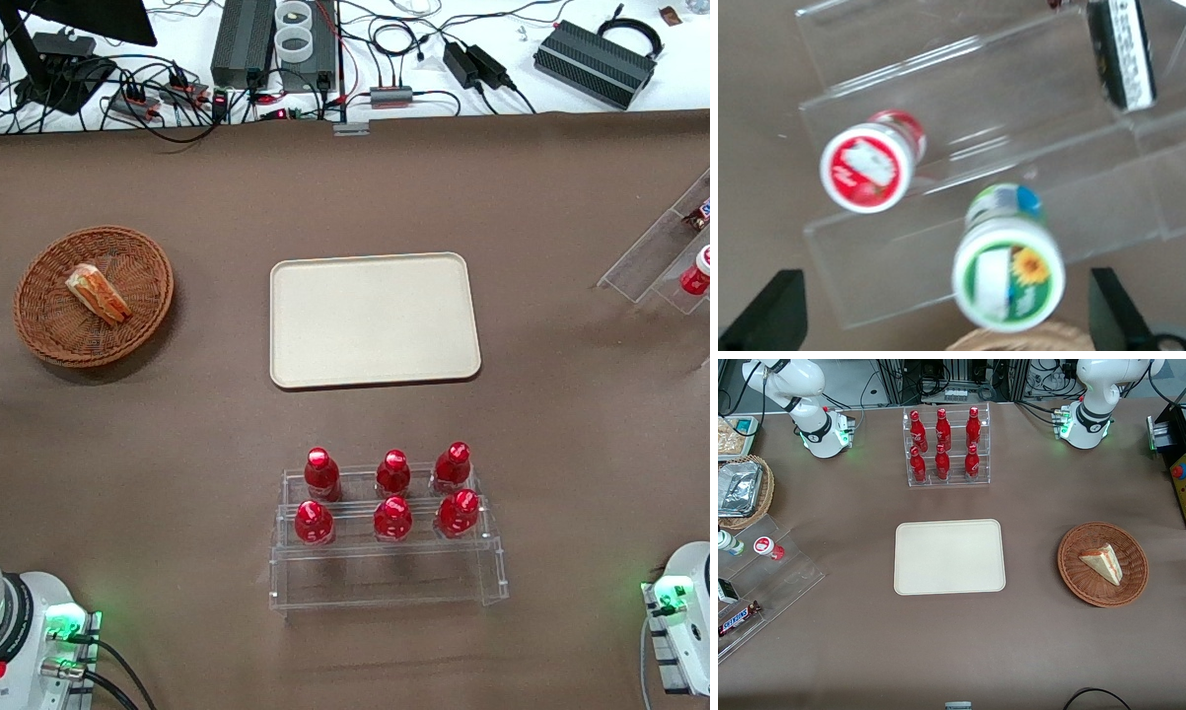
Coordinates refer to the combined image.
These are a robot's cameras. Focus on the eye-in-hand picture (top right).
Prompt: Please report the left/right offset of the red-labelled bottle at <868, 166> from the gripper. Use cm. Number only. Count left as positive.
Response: +5.9

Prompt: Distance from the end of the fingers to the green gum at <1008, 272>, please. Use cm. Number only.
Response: 9.1

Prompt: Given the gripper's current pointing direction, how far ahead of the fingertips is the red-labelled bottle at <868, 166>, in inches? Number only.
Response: 5.6

